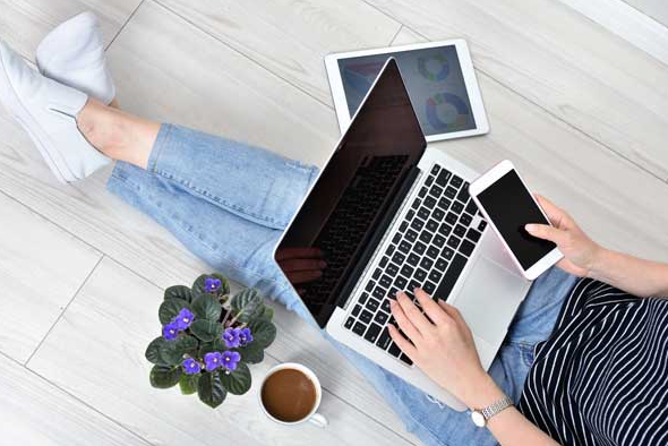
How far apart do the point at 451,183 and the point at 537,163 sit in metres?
0.38

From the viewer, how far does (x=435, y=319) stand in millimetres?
964

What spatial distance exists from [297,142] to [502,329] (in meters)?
0.56

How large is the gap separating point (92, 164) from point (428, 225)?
23.8 inches

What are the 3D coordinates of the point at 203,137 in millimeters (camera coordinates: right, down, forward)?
(-216, -141, 1080)

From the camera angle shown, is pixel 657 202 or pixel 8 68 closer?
pixel 8 68

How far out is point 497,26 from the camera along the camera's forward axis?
1.40 m

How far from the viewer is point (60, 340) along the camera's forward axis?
1.20 metres

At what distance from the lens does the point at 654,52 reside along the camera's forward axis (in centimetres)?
141

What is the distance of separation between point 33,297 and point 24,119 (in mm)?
328

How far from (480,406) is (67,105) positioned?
82 cm

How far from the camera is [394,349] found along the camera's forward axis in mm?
1004

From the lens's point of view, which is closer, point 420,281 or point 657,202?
point 420,281

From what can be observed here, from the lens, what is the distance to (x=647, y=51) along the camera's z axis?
1.41m

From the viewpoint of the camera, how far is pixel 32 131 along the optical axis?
114cm

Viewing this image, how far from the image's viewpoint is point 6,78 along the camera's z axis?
109 cm

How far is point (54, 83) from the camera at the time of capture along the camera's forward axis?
112 cm

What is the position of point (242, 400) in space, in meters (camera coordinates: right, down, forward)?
(-0.17, 0.32, 1.20)

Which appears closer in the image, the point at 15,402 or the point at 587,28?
the point at 15,402

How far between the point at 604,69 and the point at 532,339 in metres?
0.69

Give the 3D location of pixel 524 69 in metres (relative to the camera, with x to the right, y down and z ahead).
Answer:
(0.41, -0.33, 1.39)
